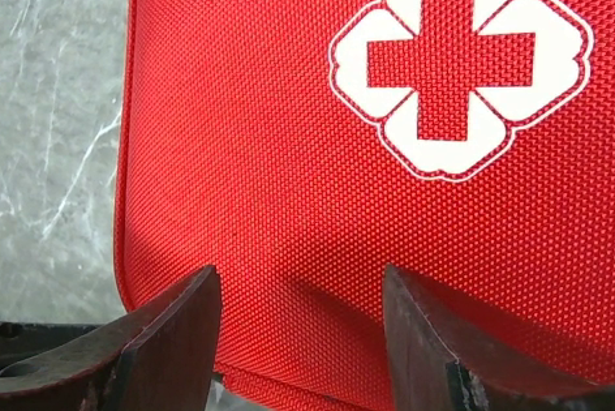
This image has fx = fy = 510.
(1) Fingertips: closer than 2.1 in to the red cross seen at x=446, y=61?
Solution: no
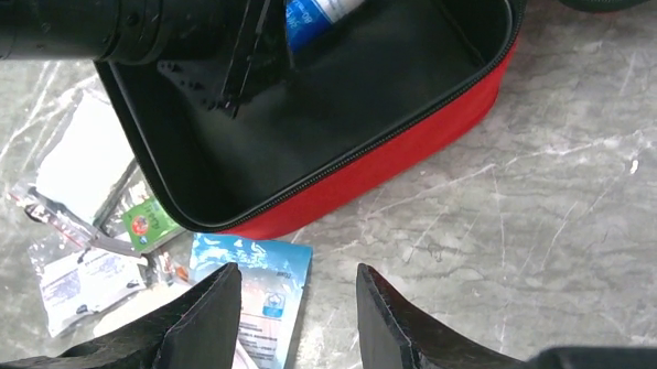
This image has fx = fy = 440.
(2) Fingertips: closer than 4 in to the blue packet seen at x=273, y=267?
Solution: no
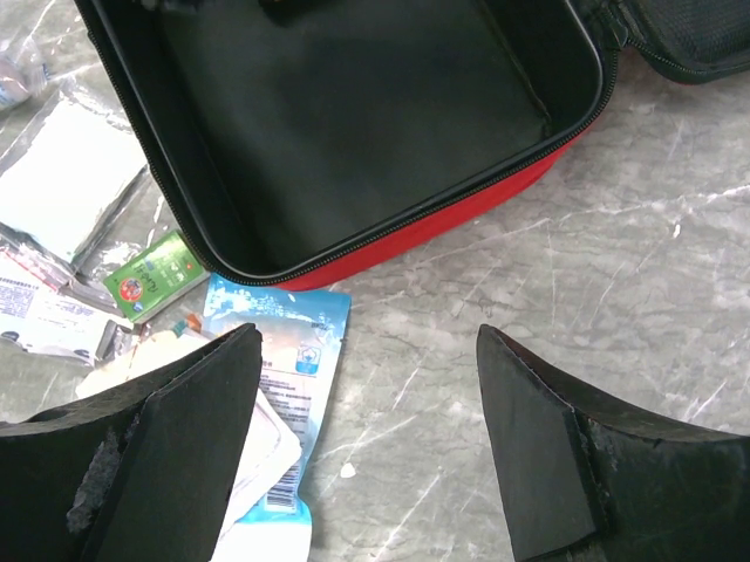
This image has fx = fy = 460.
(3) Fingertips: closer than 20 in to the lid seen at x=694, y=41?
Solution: yes
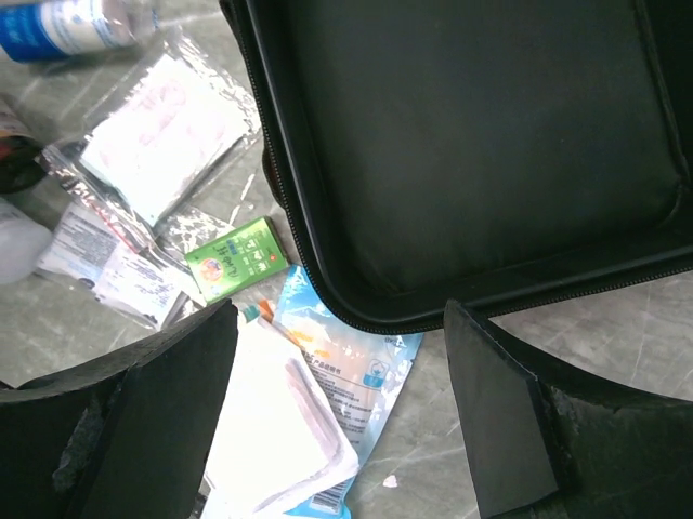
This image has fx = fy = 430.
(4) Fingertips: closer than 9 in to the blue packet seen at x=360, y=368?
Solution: yes
